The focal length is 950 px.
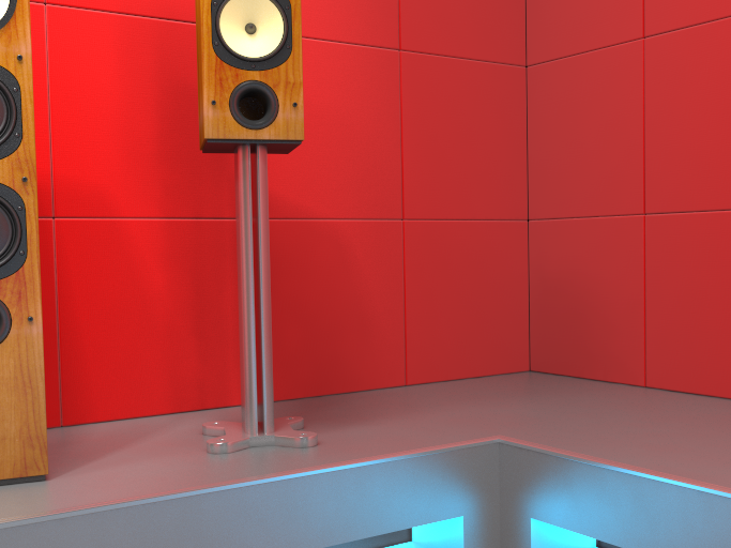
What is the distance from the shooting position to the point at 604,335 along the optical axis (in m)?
2.83

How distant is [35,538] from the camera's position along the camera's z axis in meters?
1.52

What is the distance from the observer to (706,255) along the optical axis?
2.50 m

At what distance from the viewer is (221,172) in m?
2.53

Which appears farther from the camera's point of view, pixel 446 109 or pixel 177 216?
pixel 446 109

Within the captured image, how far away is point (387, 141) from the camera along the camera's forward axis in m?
2.81

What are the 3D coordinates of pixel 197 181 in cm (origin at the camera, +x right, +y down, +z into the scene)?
(-43, -24, 250)

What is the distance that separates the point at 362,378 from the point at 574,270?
2.46ft

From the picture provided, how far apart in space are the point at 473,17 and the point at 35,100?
1.36 meters

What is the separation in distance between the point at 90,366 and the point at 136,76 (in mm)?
723

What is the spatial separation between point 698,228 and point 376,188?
36.1 inches

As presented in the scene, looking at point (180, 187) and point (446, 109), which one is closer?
point (180, 187)

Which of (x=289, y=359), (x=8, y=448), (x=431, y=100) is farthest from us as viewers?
(x=431, y=100)

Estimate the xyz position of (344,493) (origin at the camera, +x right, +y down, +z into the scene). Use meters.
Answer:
(-0.04, 0.42, 1.82)

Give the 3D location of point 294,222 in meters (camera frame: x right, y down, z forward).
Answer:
(-0.19, -0.14, 2.65)

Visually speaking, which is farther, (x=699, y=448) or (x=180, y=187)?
(x=180, y=187)

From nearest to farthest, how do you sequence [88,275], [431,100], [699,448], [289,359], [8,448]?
[8,448], [699,448], [88,275], [289,359], [431,100]

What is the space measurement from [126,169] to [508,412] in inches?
44.2

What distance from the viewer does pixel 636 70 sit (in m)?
2.69

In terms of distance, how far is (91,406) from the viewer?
2359mm

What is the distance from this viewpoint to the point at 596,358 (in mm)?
2856

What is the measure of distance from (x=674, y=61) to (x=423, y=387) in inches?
46.0

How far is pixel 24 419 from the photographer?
175 cm
